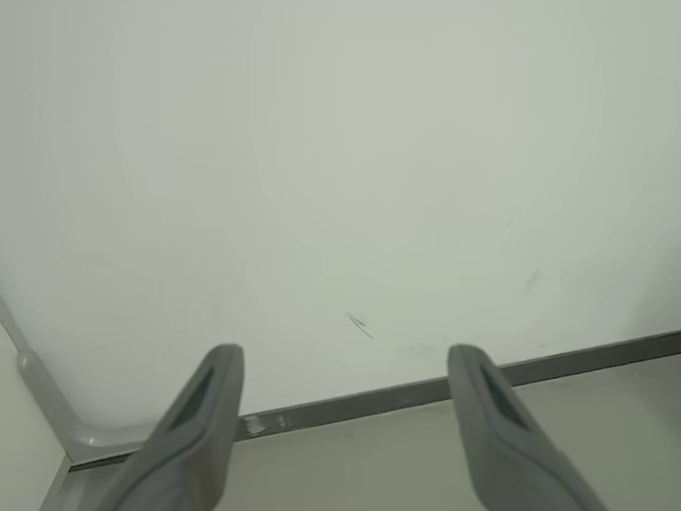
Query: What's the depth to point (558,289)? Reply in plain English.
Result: Around 79.5 centimetres.
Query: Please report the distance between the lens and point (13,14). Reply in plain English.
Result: Maybe 63.4 centimetres.
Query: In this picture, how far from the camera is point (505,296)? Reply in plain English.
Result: Somewhere near 79.5 centimetres.
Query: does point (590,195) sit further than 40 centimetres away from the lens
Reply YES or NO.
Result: YES.
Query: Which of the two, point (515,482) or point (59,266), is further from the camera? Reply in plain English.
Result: My answer is point (59,266).
